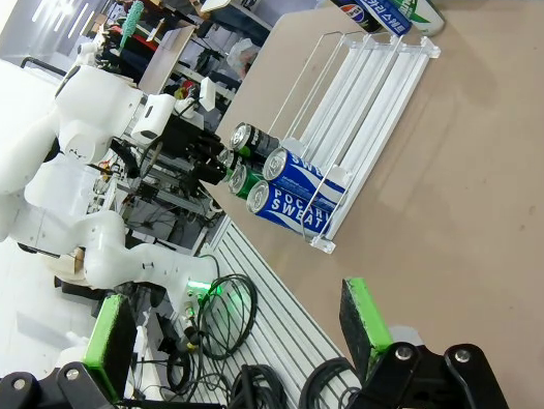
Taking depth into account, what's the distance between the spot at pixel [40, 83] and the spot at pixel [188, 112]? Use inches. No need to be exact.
136 in
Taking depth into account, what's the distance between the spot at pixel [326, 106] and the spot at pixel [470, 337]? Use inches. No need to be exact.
20 in
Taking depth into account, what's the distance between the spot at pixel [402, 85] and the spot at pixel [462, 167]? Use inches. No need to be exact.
8 in
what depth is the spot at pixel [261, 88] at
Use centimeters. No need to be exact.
102 cm
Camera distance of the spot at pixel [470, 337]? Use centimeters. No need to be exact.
36 cm
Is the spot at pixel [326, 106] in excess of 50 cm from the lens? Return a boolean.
true
